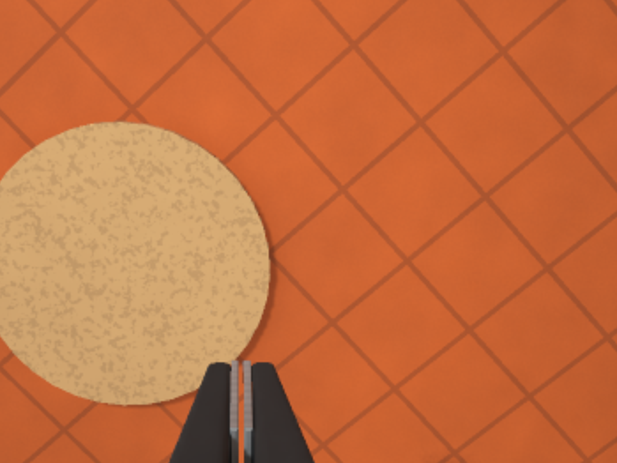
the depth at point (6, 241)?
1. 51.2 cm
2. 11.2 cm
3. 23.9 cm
3.
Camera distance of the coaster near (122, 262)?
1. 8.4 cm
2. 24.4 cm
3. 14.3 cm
2.
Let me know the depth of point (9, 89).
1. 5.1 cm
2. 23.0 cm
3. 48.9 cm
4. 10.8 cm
2.
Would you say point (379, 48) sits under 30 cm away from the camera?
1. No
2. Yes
2.
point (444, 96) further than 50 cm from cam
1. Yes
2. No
2.
